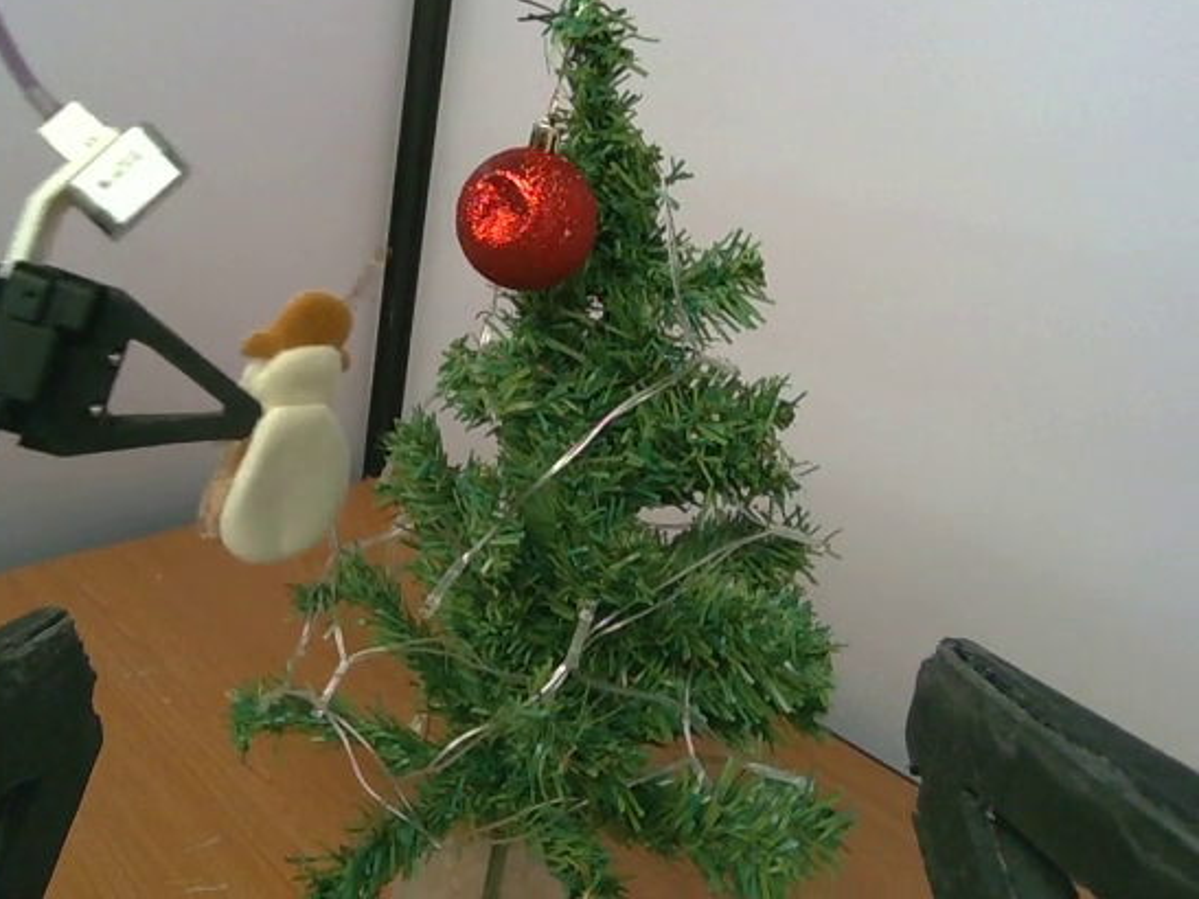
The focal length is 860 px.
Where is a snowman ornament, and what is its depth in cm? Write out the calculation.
Pixel: (275, 494)
Edges: (257, 561), (328, 294)
Size in pixels = √((328 − 257)² + (561 − 294)²) = 276 px
Actual size ≈ 11.8 cm
Depth = focal length × actual size ÷ size in pixels = 860 × 11.8 ÷ 276 = 36.8 cm
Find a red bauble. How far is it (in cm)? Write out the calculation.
Pixel: (529, 213)
Edges: (527, 148), (527, 290)
Size in pixels = 290 − 148 = 142 px
Actual size ≈ 4.7 cm
Depth = focal length × actual size ÷ size in pixels = 860 × 4.7 ÷ 142 = 28.5 cm
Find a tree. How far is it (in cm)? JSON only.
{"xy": [592, 645], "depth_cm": 32.7}
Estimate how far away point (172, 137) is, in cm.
76.7
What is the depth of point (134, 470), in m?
0.844
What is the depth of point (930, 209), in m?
0.610
